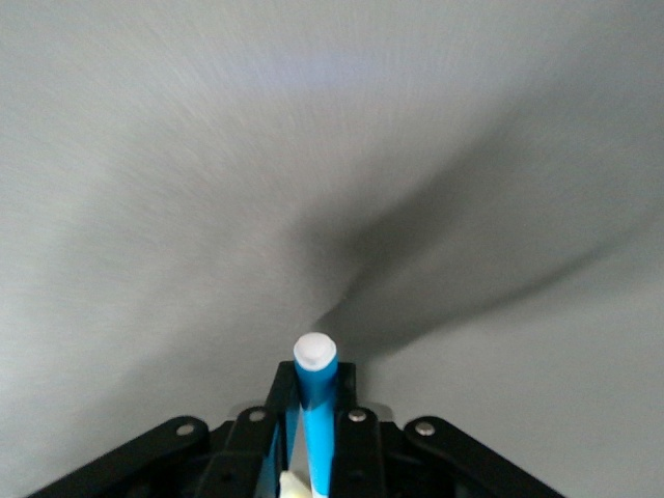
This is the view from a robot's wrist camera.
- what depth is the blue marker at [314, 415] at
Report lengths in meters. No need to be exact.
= 0.15
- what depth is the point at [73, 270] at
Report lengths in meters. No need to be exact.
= 0.16
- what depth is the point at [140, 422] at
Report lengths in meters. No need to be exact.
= 0.21
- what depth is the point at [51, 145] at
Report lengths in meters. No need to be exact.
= 0.13
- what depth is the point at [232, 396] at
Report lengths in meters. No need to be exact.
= 0.19
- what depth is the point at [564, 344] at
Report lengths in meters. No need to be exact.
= 0.16
